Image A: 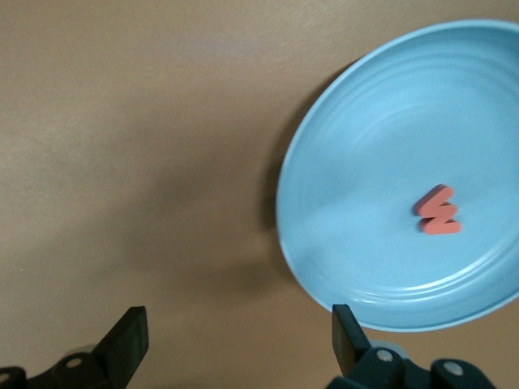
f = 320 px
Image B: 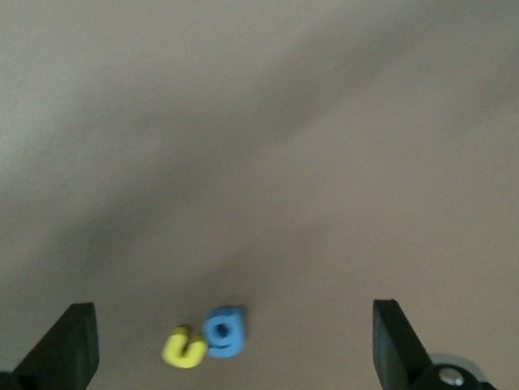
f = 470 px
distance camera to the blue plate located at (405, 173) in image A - 20.3 cm.
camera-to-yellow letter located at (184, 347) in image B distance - 31.0 cm.
